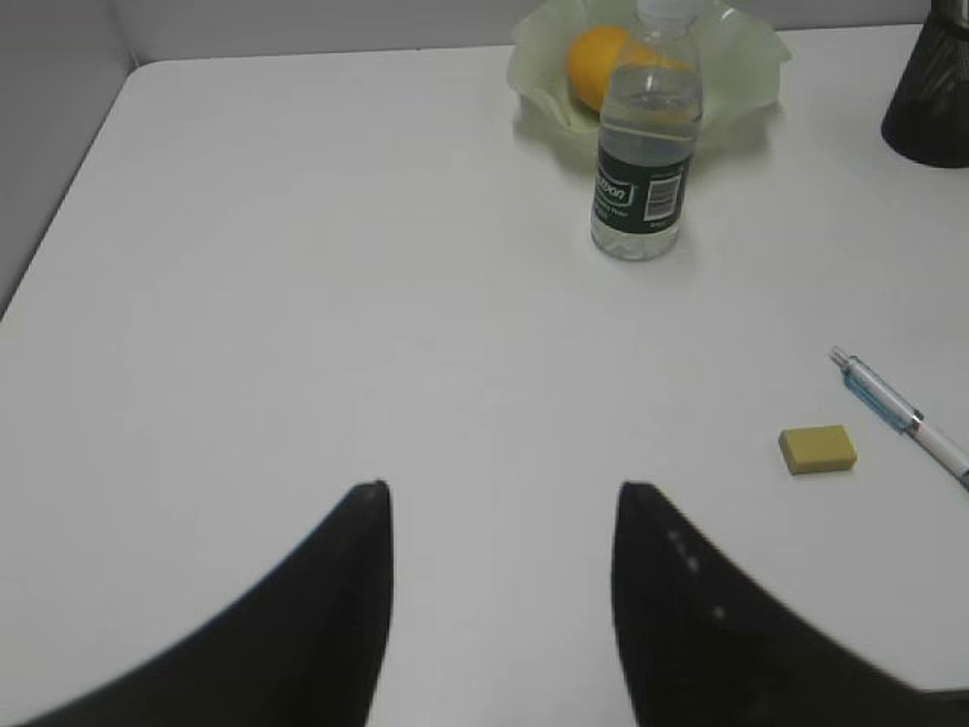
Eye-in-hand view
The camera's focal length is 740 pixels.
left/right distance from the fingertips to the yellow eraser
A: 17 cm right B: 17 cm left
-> A: 17 cm right
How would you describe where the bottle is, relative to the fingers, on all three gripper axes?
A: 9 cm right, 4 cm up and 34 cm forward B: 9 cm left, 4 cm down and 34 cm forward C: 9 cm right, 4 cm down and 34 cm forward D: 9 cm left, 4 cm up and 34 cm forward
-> A: 9 cm right, 4 cm up and 34 cm forward
